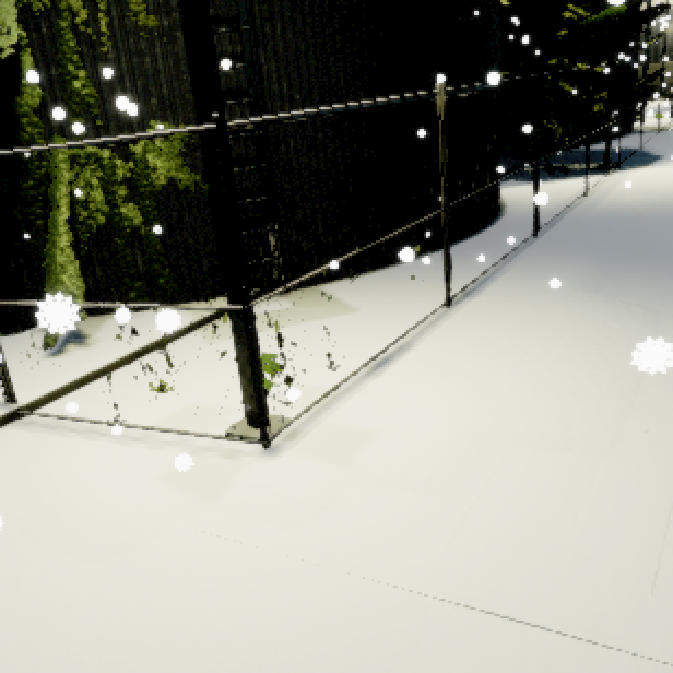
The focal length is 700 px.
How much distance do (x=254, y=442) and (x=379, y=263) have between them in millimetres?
7384

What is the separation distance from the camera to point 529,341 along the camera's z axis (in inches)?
358

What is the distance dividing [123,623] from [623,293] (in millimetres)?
8957

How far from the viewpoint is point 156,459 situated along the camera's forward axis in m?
6.88

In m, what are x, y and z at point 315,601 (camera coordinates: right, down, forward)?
(-0.16, 1.88, 4.80)

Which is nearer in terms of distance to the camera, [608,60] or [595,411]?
[595,411]

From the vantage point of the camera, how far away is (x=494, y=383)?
794cm

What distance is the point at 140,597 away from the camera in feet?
16.4

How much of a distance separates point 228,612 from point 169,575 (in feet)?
2.31

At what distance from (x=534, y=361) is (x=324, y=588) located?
4.49 meters

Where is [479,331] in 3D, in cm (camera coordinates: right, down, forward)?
(190, -3, 968)

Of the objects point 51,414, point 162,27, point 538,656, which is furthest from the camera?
point 162,27

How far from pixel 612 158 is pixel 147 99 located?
19.4 meters

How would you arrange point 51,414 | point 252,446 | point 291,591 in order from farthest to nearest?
point 51,414 → point 252,446 → point 291,591

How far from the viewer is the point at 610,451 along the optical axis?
6.49 meters

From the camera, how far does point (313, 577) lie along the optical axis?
5070mm

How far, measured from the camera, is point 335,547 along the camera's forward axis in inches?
214

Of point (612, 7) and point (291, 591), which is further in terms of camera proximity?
point (612, 7)

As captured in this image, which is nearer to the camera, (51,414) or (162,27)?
(51,414)

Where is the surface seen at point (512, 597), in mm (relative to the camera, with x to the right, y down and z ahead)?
(1173, 1782, 4726)

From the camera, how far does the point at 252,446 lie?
22.7 ft

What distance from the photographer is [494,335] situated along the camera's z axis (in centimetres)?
945

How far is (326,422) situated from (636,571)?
333 cm
